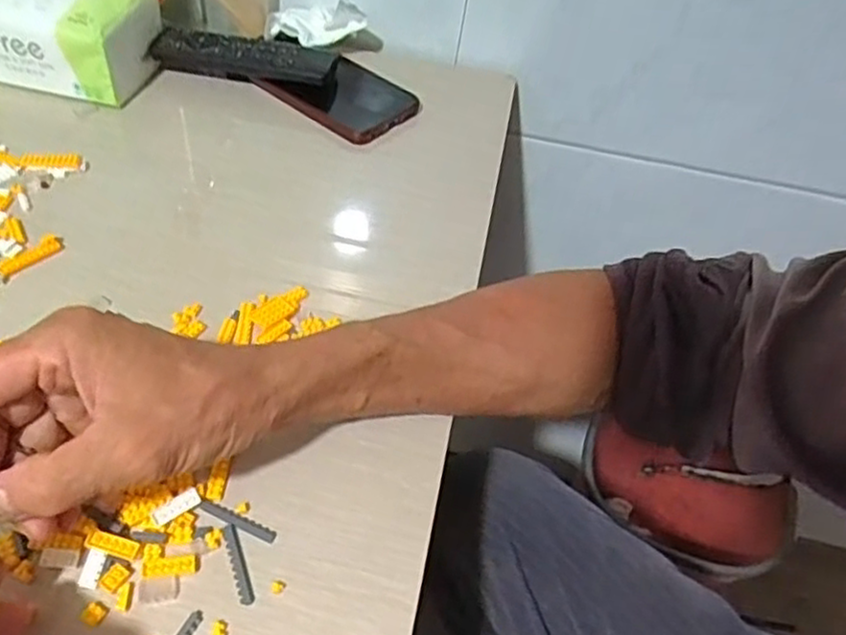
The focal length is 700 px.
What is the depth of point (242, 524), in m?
0.341
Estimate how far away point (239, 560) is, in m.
0.328
